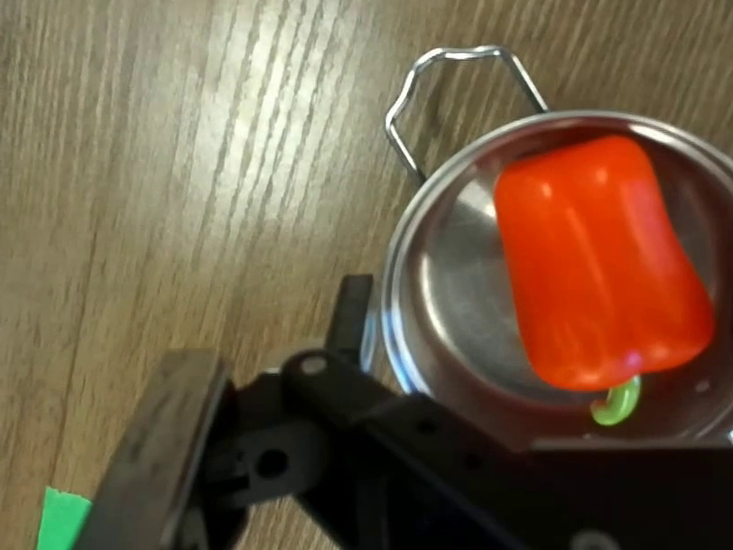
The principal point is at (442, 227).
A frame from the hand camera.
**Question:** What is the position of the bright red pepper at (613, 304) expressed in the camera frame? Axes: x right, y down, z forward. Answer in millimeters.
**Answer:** 39, 18, 150

